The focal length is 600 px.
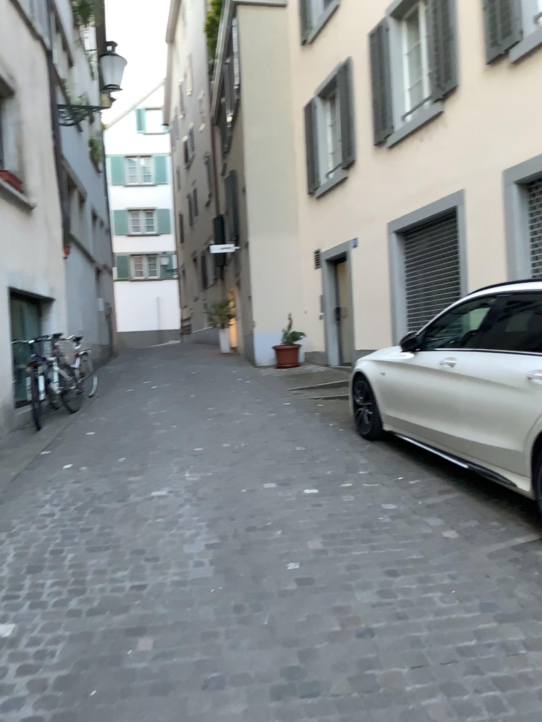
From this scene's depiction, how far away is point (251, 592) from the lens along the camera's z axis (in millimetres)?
2824

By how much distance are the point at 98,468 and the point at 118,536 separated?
152cm

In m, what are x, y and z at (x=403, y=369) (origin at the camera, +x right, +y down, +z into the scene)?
(1.08, 0.13, 4.85)

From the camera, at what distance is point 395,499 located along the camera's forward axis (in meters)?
4.03

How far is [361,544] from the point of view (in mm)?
3340

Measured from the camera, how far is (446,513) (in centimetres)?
374

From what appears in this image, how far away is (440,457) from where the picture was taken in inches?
176

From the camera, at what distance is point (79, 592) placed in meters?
2.86

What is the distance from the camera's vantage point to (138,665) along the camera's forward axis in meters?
2.28

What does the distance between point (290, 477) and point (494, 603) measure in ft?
7.03

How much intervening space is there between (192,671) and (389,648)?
2.52ft

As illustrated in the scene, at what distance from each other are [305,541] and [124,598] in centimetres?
107

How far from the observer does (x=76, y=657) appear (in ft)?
7.69

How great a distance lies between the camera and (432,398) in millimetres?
4422

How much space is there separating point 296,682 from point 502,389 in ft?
7.16

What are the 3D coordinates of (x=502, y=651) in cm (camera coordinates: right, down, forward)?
(90, 116, 232)

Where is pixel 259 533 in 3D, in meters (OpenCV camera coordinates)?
(-0.06, 1.06, 3.53)
